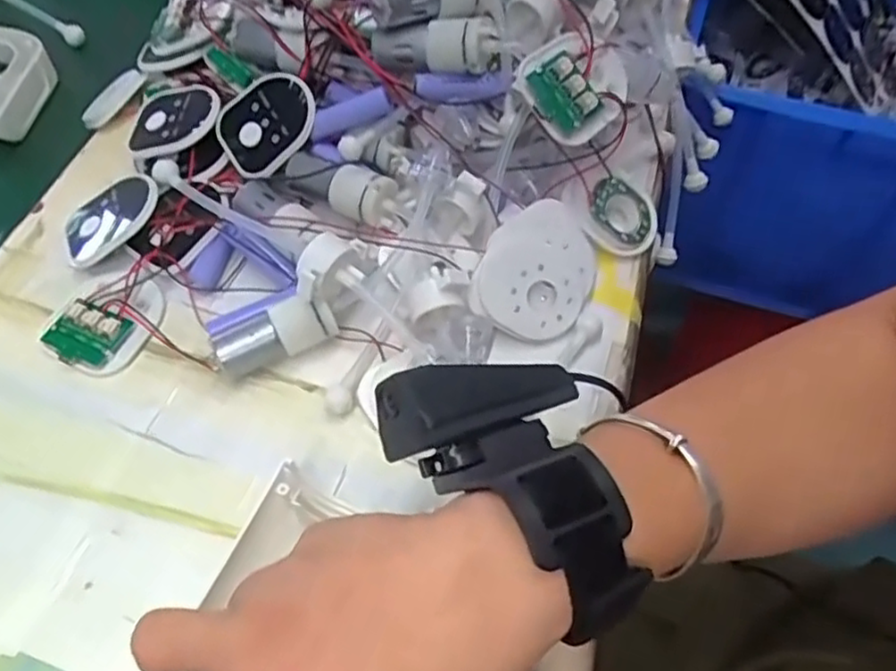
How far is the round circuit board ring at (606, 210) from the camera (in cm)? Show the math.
Endpoints: (594, 188), (647, 232)
Actual size: about 3.9 cm
Apparent size = sqrt((647 - 594)^2 + (232 - 188)^2) = 69 px
Focal length: about 700 px
Depth = focal length * actual size / apparent size = 700 * 3.9 / 69 = 39.6 cm
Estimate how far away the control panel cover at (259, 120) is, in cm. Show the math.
Endpoints: (229, 159), (308, 87)
Actual size: about 5.9 cm
Apparent size = sqrt((308 - 229)^2 + (159 - 87)^2) = 107 px
Depth = focal length * actual size / apparent size = 700 * 5.9 / 107 = 38.6 cm
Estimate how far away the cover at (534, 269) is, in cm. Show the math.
Endpoints: (540, 199), (540, 341)
Actual size: about 7.1 cm
Apparent size = 341 - 199 = 142 px
Depth = focal length * actual size / apparent size = 700 * 7.1 / 142 = 35.0 cm
